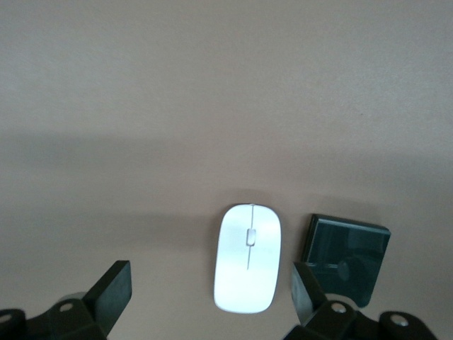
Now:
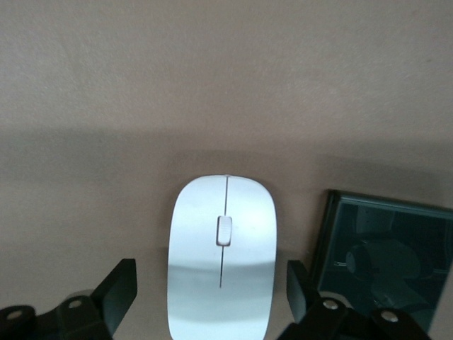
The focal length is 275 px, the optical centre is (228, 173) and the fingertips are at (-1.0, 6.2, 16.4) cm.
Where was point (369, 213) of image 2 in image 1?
[335, 229]
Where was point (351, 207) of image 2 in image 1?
[324, 225]
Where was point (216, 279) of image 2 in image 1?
[246, 265]
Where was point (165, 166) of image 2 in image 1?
[215, 197]
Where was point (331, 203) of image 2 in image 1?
[313, 222]
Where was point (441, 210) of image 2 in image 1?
[379, 227]
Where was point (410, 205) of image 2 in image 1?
[360, 224]
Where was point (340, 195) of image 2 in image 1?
[318, 218]
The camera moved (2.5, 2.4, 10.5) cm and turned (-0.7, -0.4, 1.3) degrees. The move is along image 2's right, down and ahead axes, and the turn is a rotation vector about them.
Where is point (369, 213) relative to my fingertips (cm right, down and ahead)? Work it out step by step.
Match in image 1: (335, 229)
Lens distortion: small
Corrected for the turn = (335, 229) rotated by (0.7, 0.4, -1.3) degrees = (338, 223)
Disparity in x = 338 - 369 = -31 px
Pixels from centre = 338 - 228 = 110 px
Depth = (focal length * move right - pixels from centre * move ahead) / disparity = (275 * 2.5 - 110 * 10.5) / (-31) = (687.5 - 1155) / (-31) = -467.5 / (-31) = 15.1 cm
Right of the camera = (x - centre x) * depth / focal length = (369 - 228) * 15.1 / 275 = 7.7 cm
Down from the camera = (y - centre y) * depth / focal length = (213 - 173) * 15.1 / 275 = 2.2 cm
Offset = (right, down, depth) - fingertips = (7.7, 2.2, 15.1) - (-1.0, 6.2, 16.4) = (8.7, -4.0, -1.3) cm
Would closing now pinch that exact spot? no
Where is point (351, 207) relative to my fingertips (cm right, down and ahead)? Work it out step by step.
Match in image 1: (324, 225)
Lens distortion: small
Corrected for the turn = (324, 225) rotated by (0.7, 0.4, -1.3) degrees = (327, 219)
Disparity in x = 327 - 351 = -24 px
Pixels from centre = 327 - 228 = 99 px
Depth = (focal length * move right - pixels from centre * move ahead) / disparity = (275 * 2.5 - 99 * 10.5) / (-24) = (687.5 - 1039.5) / (-24) = -352 / (-24) = 14.7 cm
Right of the camera = (x - centre x) * depth / focal length = (351 - 228) * 14.7 / 275 = 6.6 cm
Down from the camera = (y - centre y) * depth / focal length = (207 - 173) * 14.7 / 275 = 1.8 cm
Offset = (right, down, depth) - fingertips = (6.6, 1.8, 14.7) - (-1.0, 6.2, 16.4) = (7.6, -4.4, -1.7) cm
Would closing now pinch that exact spot? no
